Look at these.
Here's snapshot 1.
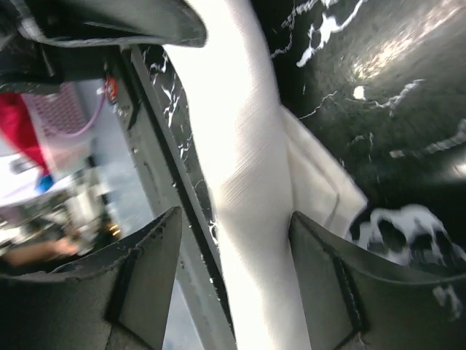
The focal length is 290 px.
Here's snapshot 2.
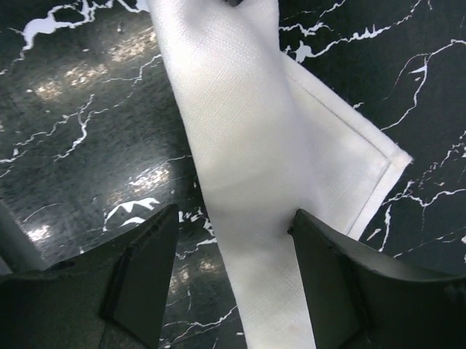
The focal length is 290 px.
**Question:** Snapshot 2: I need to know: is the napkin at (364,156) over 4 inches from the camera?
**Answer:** Yes.

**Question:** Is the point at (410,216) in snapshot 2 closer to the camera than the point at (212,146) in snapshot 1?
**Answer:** No.

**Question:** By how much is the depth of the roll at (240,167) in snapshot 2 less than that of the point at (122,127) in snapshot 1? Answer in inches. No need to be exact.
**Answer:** 11

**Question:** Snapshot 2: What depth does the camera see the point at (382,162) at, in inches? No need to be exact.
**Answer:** 7

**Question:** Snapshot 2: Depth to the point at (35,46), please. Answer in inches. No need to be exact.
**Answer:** 6

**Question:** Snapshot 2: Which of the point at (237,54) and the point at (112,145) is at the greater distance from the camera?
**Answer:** point at (112,145)

